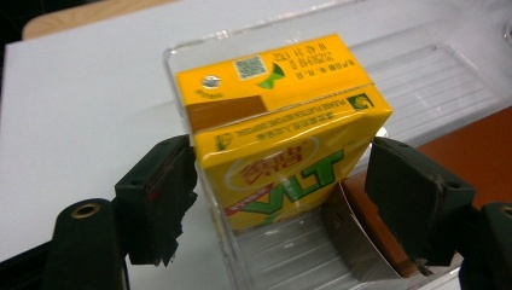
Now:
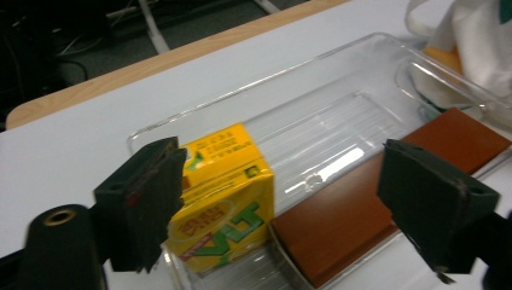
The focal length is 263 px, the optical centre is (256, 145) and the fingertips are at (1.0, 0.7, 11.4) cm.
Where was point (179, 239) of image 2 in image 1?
[235, 186]
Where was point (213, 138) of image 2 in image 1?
[297, 49]
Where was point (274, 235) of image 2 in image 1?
[346, 198]
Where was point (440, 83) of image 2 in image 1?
out of view
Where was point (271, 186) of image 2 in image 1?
[377, 129]
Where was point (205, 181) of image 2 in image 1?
[289, 107]
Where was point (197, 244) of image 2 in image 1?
[251, 197]
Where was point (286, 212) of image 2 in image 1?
[362, 172]
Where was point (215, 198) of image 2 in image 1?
[304, 133]
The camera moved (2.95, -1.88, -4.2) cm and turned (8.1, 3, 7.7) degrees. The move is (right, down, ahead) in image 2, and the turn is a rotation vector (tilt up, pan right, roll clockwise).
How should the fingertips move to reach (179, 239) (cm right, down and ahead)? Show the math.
In image 1: (235, 186)
Lens distortion: small
Corrected for the turn = (235, 186) rotated by (-8.1, -3, -7.7) degrees = (229, 229)
Shift in x = 229 - 179 = 50 px
Pixels from centre = 229 - 256 = -27 px
Depth = (focal length × move right - pixels from centre × move ahead) / shift = (263 × 2.95 - (-27) × (-4.2)) / 50 = (775.85 - 113.4) / 50 = 662.45 / 50 = 13.2 cm
Right of the camera = (x - centre x) × depth / focal length = (179 - 256) × 13.2 / 263 = -3.9 cm
Down from the camera = (y - centre y) × depth / focal length = (239 - 145) × 13.2 / 263 = 4.7 cm
Offset = (right, down, depth) - fingertips = (-3.9, 4.7, 13.2) - (1.0, 0.7, 11.4) = (-4.9, 4.0, 1.8) cm
Between the fingers? no
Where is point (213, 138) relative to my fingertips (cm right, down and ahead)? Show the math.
In image 1: (297, 49)
Lens distortion: small
Corrected for the turn = (297, 49) rotated by (-8.1, -3, -7.7) degrees = (271, 86)
Shift in x = 271 - 213 = 58 px
Pixels from centre = 271 - 256 = 15 px
Depth = (focal length × move right - pixels from centre × move ahead) / shift = (263 × 2.95 - 15 × (-4.2)) / 58 = (775.85 - (-63)) / 58 = 838.85 / 58 = 14.5 cm
Right of the camera = (x - centre x) × depth / focal length = (213 - 256) × 14.5 / 263 = -2.4 cm
Down from the camera = (y - centre y) × depth / focal length = (138 - 145) × 14.5 / 263 = -0.4 cm
Offset = (right, down, depth) - fingertips = (-2.4, -0.4, 14.5) - (1.0, 0.7, 11.4) = (-3.4, -1.1, 3.1) cm
Between the fingers? no
